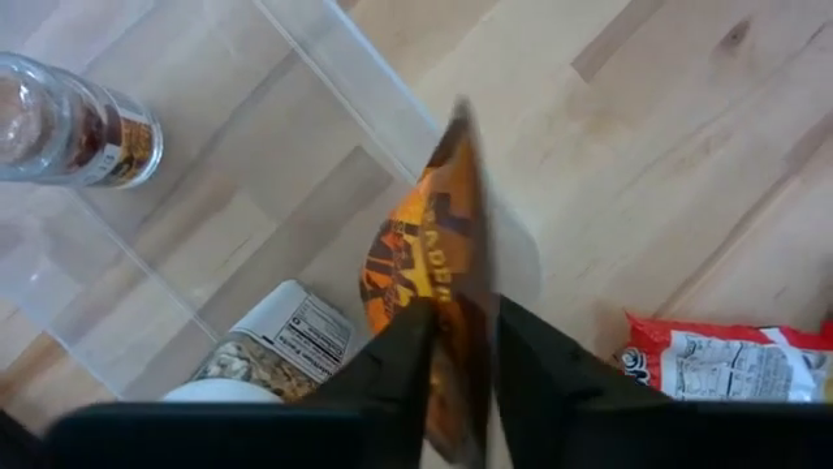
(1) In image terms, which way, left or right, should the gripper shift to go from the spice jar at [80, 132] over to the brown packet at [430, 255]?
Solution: Right.
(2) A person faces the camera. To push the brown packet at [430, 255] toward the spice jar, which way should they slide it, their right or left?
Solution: Right.
